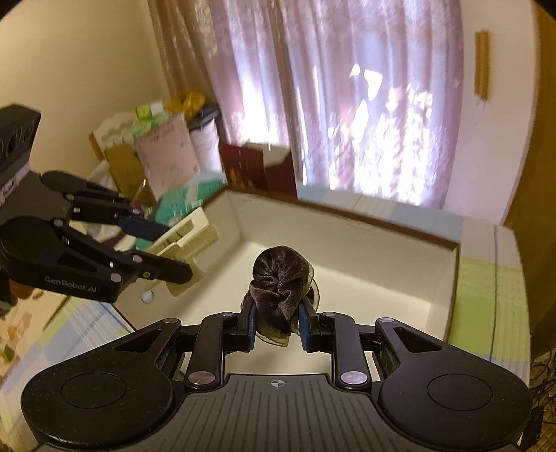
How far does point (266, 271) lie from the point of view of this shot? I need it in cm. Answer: 13.4
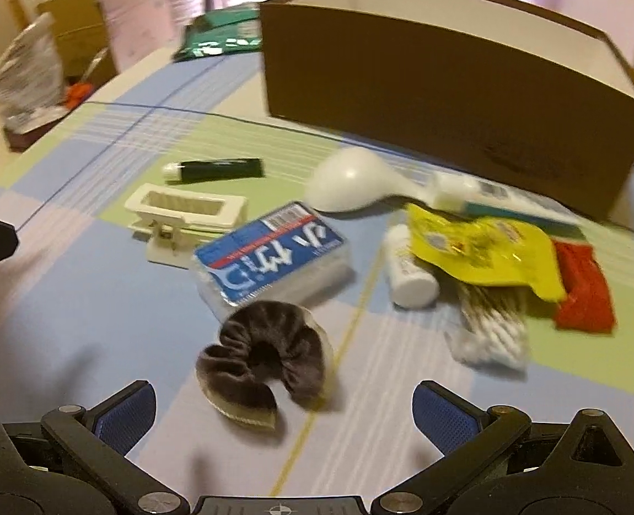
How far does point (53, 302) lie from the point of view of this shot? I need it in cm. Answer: 23.7
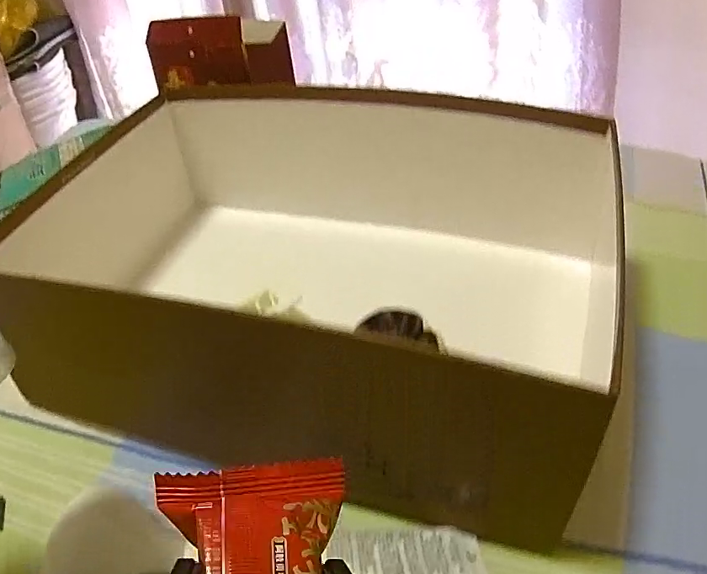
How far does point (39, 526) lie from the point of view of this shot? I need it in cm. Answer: 30.1
